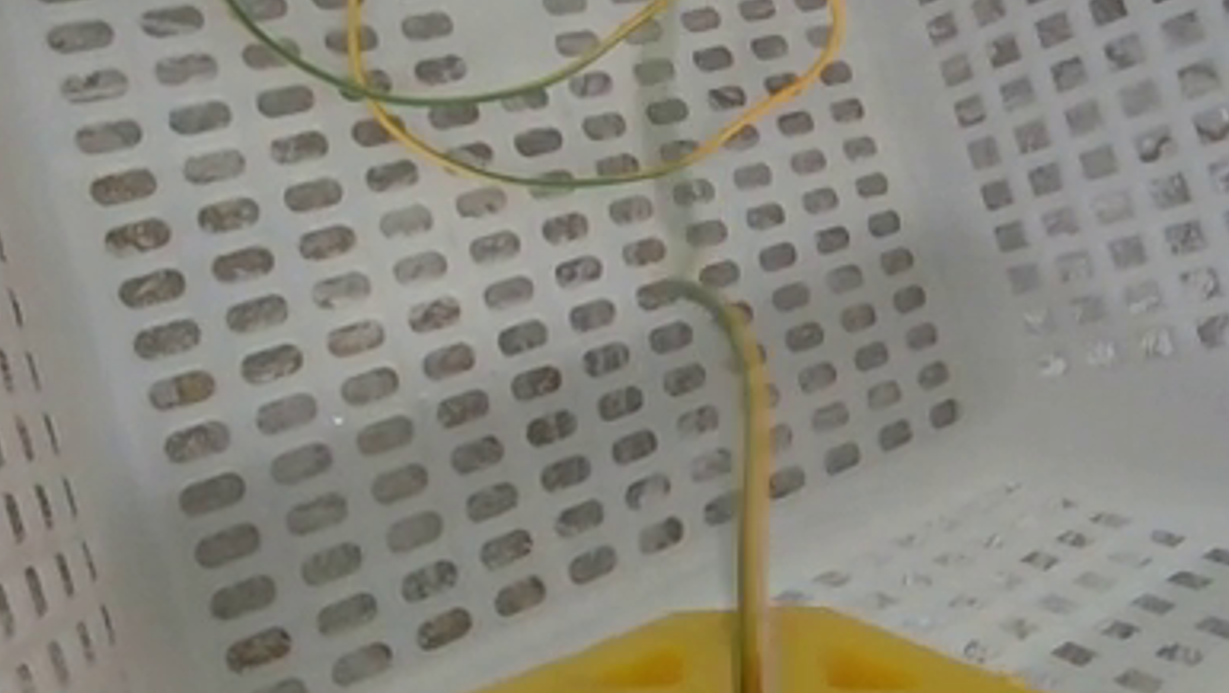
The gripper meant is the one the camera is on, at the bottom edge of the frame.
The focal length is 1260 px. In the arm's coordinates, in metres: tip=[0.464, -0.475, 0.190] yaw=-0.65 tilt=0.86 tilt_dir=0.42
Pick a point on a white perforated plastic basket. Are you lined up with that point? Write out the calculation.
White perforated plastic basket: at (1134, 78)
Going straight down, the gripper lands at: (328, 615)
Offset right in the image ≈ 0.146 m
Offset up in the image ≈ 0.110 m
Image right, in the arm's axes = (cos(yaw), sin(yaw)) = (cos(-0.65), sin(-0.65)) = (0.796, -0.605)
Image up, in the arm's axes = (-sin(yaw), cos(yaw)) = (0.605, 0.796)
Move = offset right × image right + offset up × image up = 0.146 × (0.796, -0.605) + 0.110 × (0.605, 0.796) = (0.183, -0.001) m
Target = tip + move = (0.464, -0.475) + (0.183, -0.001) = (0.647, -0.476) m
Length of the move = √(0.183² + (-0.001)²) = 0.183 m
Lined up (within 0.02 m)? 0.183 ≥ 0.02, so no
